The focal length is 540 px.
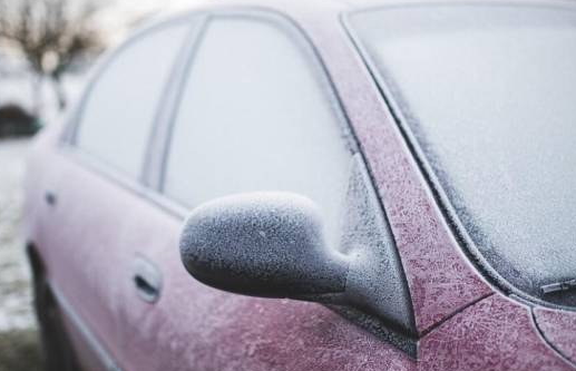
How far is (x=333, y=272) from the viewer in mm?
871

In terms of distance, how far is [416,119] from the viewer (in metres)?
1.04

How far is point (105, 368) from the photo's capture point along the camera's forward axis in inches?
64.3

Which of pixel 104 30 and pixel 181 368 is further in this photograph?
pixel 104 30

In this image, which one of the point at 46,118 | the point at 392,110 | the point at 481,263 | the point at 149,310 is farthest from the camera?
the point at 46,118

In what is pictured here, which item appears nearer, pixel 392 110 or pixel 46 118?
pixel 392 110

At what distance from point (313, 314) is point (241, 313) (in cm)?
18

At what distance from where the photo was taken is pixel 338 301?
2.96 feet

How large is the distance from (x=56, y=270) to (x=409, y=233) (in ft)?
5.54

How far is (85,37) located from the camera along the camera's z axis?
68.2 feet

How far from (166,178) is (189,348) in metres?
0.57

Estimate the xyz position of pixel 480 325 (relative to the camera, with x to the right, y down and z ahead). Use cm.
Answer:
(28, 20, 78)

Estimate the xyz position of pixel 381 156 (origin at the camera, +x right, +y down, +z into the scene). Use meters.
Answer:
(0.17, -0.05, 0.98)

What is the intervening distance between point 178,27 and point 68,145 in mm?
935

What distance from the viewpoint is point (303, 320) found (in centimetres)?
98

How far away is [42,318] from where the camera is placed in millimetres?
2611

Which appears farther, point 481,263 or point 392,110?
point 392,110

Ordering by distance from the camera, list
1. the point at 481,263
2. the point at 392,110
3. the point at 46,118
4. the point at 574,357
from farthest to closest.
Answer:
the point at 46,118 > the point at 392,110 > the point at 481,263 > the point at 574,357

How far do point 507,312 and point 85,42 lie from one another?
73.9ft

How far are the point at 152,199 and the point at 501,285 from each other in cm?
104

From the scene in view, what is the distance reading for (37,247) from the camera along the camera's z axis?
2.41 metres

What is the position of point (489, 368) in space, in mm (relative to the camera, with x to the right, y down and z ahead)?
(274, 249, 742)

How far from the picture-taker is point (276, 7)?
1427mm
